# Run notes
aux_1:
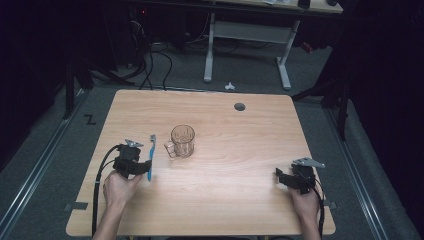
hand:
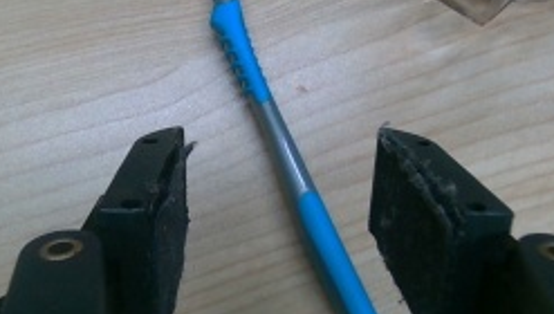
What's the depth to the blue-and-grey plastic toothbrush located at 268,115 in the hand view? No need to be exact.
6 in
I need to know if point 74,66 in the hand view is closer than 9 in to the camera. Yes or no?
yes
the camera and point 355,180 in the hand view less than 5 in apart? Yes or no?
no
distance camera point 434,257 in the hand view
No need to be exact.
3 in
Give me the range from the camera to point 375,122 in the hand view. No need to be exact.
6 in
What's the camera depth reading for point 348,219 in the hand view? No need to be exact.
6 in
